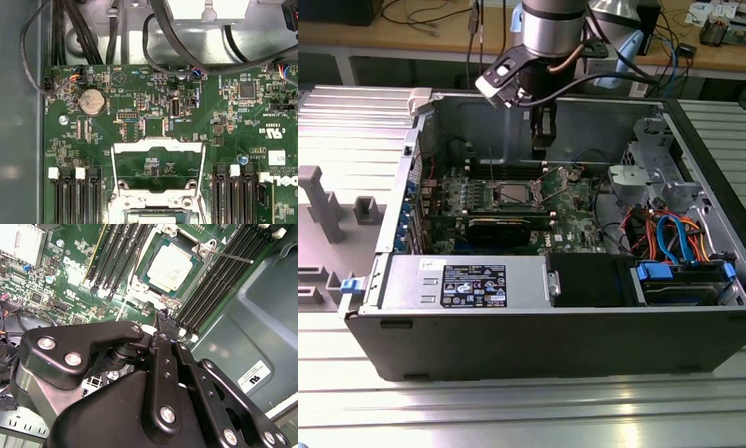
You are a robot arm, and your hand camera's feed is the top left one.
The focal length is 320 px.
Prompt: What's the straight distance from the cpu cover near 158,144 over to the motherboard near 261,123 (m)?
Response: 0.083 meters.

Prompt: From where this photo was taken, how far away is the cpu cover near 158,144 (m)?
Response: 0.247 meters.

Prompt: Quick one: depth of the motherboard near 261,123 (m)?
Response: 0.251 meters.

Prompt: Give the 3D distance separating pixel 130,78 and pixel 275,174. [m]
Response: 0.137 meters.

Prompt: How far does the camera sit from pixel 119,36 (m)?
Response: 0.269 meters.

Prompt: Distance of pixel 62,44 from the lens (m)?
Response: 0.269 meters.

